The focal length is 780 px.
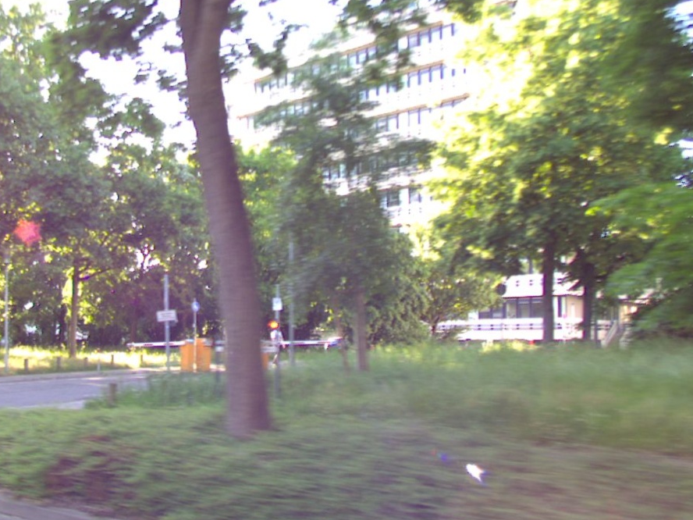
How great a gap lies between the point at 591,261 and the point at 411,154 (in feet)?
62.6

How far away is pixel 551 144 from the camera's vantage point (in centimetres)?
2115

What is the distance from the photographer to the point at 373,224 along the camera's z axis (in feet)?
50.9

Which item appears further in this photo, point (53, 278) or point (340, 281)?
point (53, 278)

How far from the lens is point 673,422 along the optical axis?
33.0 ft

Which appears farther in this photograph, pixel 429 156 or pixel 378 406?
pixel 429 156

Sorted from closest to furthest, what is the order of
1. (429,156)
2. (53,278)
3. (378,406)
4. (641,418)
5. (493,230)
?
(641,418) < (378,406) < (429,156) < (493,230) < (53,278)

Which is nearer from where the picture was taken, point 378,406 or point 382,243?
point 378,406

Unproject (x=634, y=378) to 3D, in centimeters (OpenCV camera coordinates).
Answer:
(485, 203, 1474)

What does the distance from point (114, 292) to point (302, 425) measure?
40.1 meters

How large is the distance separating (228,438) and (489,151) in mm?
18162

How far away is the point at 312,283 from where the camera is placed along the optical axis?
44.5 meters

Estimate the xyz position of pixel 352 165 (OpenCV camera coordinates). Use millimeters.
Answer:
(64, -2001, 17827)

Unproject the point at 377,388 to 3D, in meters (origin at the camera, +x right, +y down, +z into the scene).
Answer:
(0.49, 2.06, 13.12)

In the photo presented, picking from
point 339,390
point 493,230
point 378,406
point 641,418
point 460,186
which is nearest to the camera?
point 641,418

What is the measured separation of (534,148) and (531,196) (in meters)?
1.54

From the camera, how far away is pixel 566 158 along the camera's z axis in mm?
21946

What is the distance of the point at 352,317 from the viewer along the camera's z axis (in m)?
14.8

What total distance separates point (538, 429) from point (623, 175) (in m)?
13.2

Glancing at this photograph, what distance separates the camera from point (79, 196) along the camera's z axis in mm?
25259

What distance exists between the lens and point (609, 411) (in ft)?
36.0

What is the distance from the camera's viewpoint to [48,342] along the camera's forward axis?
215 ft

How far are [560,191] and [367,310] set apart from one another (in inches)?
338
